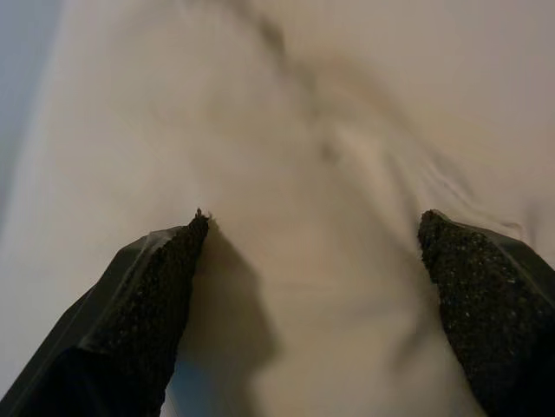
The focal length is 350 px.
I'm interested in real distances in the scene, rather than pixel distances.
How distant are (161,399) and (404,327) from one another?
0.061 meters

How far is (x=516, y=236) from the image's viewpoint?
105 mm

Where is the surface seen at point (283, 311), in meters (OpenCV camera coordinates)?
(0.001, 0.028, 0.090)

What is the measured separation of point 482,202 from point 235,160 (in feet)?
0.270

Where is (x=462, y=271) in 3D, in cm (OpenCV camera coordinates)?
(4.4, 1.6, 8.3)

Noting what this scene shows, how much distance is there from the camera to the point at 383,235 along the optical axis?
0.104m

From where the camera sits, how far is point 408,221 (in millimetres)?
108

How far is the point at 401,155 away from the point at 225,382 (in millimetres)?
92

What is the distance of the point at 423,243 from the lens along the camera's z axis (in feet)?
0.331

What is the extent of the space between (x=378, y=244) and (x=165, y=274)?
0.194 ft

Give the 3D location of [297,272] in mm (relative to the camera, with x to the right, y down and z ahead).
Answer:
(5, 18, 95)

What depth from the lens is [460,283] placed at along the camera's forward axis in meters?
0.084

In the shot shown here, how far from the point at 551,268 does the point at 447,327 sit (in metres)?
0.029

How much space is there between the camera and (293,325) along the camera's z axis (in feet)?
0.292

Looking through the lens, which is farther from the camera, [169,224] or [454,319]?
[169,224]

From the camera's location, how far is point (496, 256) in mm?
72

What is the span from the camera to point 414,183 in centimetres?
12.0

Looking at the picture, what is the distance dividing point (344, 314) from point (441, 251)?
3.1 centimetres

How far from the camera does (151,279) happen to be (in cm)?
7.1
